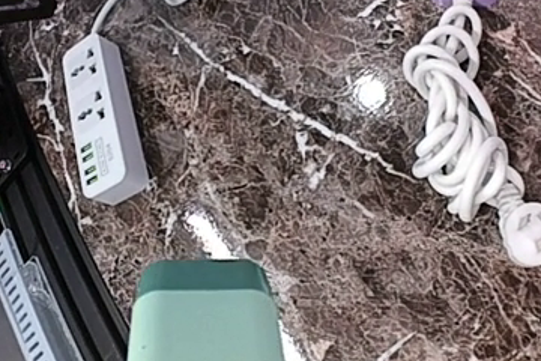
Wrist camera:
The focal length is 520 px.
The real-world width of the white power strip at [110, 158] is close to 0.057 m.
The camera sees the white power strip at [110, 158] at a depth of 0.419 m.
